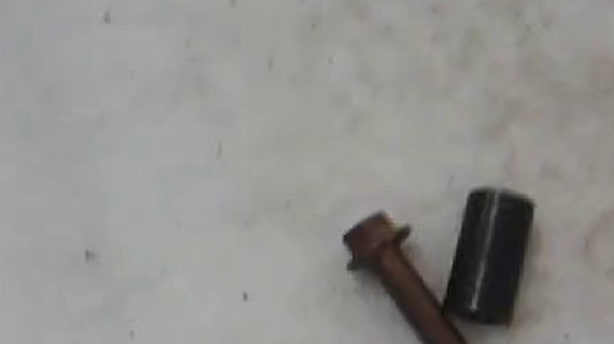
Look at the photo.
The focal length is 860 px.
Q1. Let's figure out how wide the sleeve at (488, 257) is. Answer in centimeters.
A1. 1.7 cm

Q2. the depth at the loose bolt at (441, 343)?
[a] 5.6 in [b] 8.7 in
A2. b

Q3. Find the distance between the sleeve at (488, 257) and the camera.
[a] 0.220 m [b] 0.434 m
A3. a

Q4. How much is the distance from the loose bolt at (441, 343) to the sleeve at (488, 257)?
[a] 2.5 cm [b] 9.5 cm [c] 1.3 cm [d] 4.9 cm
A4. a

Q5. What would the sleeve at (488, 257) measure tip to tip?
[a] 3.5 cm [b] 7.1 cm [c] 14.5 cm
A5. a

